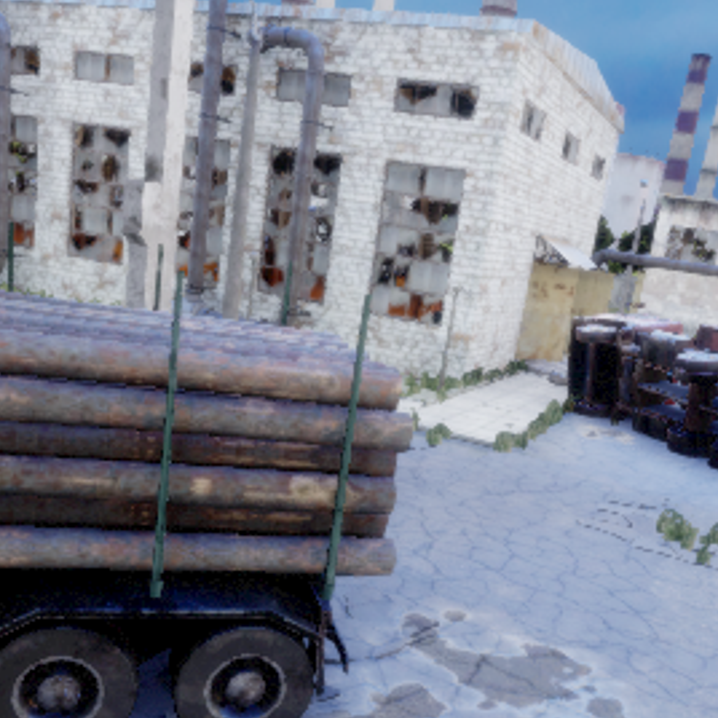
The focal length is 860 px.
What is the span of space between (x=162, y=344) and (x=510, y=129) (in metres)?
23.4

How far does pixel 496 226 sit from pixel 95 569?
2382 cm

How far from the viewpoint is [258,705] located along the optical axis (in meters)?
7.63

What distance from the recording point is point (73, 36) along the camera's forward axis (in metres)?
35.0

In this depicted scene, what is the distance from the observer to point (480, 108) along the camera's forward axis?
2841 centimetres

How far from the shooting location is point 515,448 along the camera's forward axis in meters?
21.1

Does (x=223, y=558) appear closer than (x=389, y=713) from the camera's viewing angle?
Yes

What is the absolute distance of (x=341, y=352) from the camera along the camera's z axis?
27.0ft

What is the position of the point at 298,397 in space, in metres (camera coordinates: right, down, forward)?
(-0.47, 0.34, 6.85)

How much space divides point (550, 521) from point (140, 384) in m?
10.8

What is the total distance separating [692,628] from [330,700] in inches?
231

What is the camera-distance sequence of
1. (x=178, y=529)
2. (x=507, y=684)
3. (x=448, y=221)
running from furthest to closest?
(x=448, y=221) → (x=507, y=684) → (x=178, y=529)

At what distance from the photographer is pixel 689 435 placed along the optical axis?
23.0 metres

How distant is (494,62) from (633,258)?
2216 centimetres

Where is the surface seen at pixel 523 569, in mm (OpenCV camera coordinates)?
(2583, 3319, 12973)

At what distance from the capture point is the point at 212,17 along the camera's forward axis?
101ft

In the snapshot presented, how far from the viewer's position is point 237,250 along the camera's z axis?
2240 centimetres

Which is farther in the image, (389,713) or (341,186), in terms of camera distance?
(341,186)

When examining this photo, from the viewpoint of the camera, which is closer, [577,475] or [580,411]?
[577,475]

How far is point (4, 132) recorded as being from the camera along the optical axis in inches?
1395

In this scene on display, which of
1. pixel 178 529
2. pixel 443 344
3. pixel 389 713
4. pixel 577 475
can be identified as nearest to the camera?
pixel 178 529

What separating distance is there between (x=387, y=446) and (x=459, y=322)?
73.4 feet

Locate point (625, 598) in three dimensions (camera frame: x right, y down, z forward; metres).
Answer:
(4.00, 3.61, 12.32)
